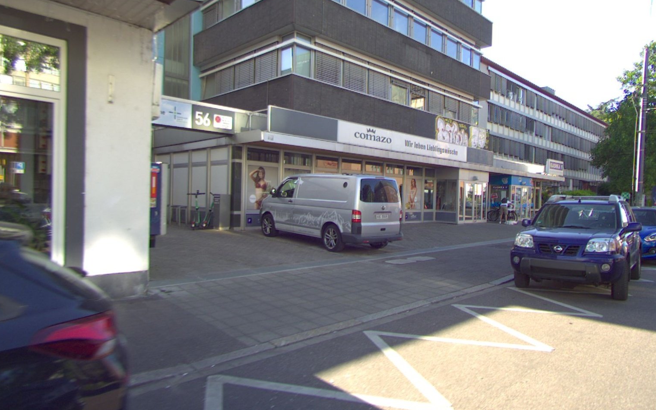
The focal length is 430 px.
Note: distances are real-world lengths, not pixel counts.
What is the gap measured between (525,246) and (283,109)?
8655 millimetres

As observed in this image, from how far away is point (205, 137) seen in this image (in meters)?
15.3

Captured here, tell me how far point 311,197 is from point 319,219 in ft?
2.28

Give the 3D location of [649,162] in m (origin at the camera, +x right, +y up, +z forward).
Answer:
(25.92, 3.35, 34.08)

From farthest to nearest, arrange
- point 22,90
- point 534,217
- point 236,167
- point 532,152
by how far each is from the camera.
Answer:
point 532,152 > point 236,167 > point 534,217 > point 22,90

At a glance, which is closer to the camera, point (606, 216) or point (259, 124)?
point (606, 216)

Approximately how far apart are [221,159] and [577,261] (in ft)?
36.8

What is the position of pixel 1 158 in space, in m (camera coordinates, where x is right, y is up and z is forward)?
(-6.73, 0.93, 8.96)

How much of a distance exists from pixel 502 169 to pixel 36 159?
23.1m

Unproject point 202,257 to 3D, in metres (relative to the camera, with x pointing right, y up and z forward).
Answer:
(-2.67, -1.07, 9.20)

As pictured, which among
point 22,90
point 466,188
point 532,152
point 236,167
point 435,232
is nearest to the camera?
point 22,90

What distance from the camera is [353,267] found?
875 centimetres

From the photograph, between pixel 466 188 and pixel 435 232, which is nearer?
pixel 435 232

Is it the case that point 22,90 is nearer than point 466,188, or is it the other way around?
point 22,90

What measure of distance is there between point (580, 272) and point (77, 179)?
287 inches

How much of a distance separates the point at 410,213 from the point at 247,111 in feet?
32.6

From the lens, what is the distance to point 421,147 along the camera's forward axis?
18.8 meters

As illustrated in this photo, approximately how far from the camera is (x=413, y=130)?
19361mm

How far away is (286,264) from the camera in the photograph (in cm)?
874

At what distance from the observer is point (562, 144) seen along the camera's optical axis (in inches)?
2426

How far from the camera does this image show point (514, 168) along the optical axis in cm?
2500

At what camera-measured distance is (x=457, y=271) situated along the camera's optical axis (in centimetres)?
886

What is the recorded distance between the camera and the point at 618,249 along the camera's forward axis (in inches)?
259
